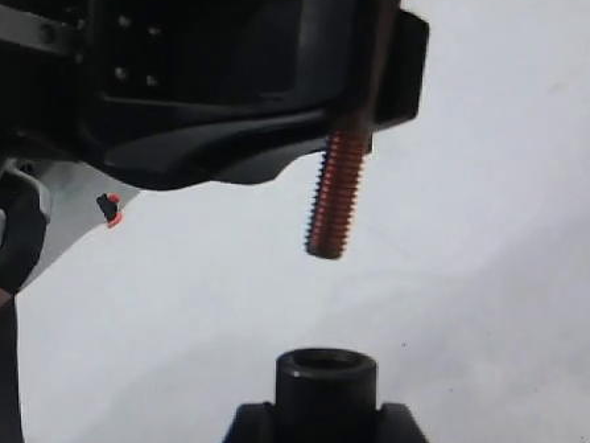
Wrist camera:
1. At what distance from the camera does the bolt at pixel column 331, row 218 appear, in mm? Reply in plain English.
The z-distance from the camera to the bolt at pixel column 331, row 218 is 128 mm.
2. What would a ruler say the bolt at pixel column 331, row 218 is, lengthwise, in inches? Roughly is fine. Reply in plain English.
At its longest, the bolt at pixel column 331, row 218 measures roughly 1 in.
